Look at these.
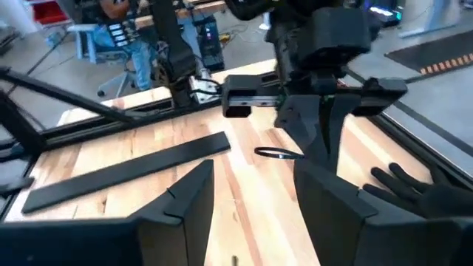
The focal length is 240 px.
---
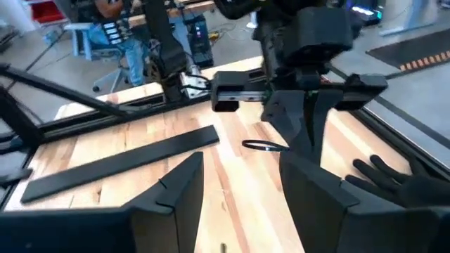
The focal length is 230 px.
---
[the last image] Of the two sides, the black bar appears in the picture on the left.
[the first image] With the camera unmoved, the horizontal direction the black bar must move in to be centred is right.
